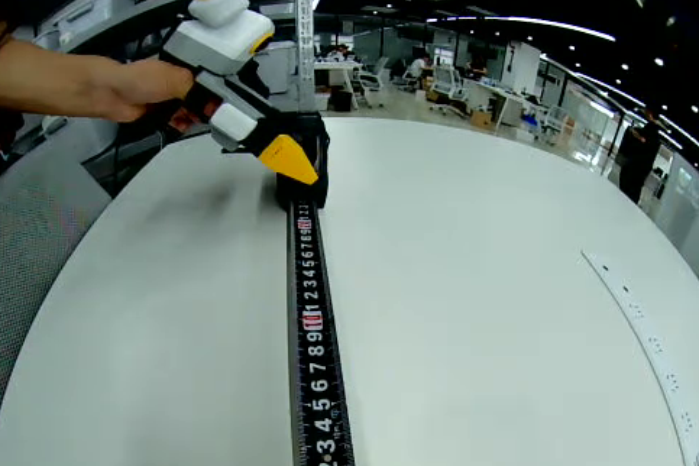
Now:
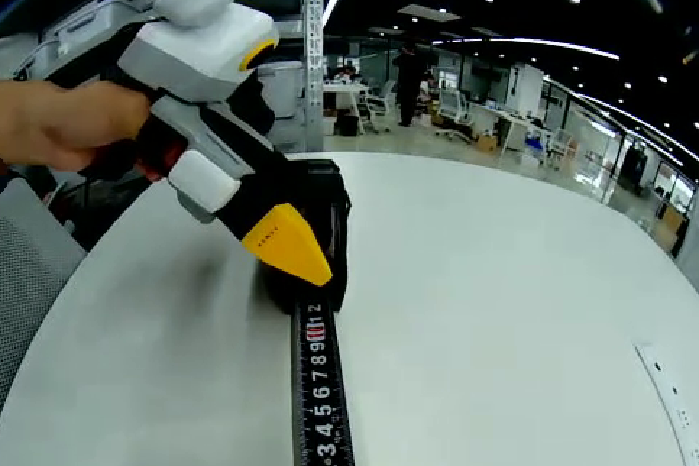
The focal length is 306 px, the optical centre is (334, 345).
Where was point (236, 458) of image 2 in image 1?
[244, 288]
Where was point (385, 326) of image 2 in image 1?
[356, 215]
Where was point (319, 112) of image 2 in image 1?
[311, 87]
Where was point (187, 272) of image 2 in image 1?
[205, 196]
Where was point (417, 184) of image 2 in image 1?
[392, 137]
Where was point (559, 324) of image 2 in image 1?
[504, 225]
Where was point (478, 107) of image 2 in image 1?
[472, 83]
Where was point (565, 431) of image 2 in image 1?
[505, 286]
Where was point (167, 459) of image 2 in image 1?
[190, 297]
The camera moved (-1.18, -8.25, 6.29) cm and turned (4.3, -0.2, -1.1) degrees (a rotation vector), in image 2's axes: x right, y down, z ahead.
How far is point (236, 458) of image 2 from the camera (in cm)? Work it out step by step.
In image 1: (244, 288)
Lens distortion: too large to triangulate
Depth by eye ≈ 14.3 cm
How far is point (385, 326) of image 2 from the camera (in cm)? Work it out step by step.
In image 1: (356, 215)
Lens distortion: too large to triangulate
Depth by eye ≈ 19.9 cm
